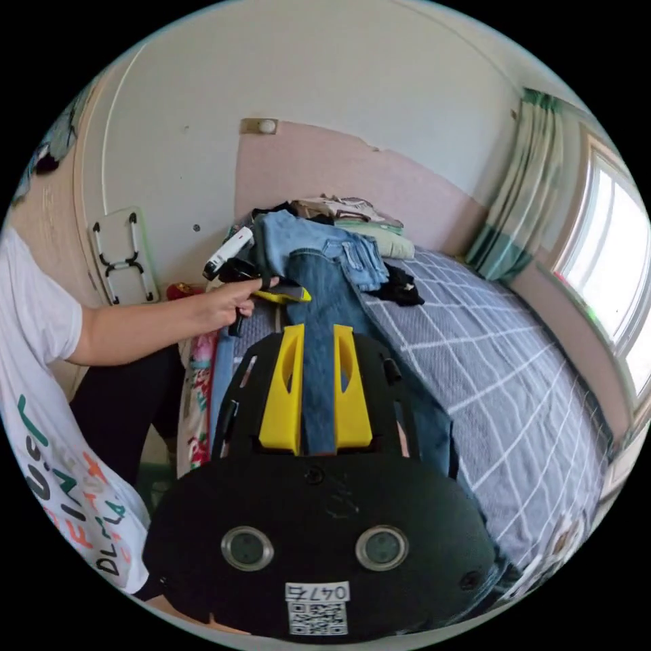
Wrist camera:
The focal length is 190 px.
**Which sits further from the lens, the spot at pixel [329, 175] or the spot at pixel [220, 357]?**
the spot at pixel [329, 175]

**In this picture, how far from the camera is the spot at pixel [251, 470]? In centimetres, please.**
4.5 cm

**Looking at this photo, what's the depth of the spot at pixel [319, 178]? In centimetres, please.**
106.5 cm

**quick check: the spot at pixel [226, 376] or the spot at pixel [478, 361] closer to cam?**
the spot at pixel [226, 376]

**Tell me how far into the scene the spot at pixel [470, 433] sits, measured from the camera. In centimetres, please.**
37.4 cm

